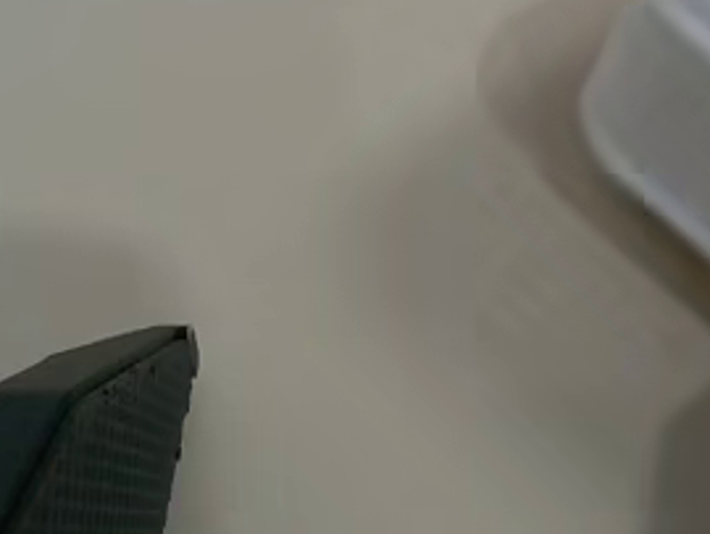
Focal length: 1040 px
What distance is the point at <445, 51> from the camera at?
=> 14.5 cm
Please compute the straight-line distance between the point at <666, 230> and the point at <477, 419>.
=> 3.8 cm
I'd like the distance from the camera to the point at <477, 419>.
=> 11.1 cm
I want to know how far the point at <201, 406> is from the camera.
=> 10.9 cm
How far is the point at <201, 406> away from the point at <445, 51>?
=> 6.4 cm
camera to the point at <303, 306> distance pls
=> 11.8 cm
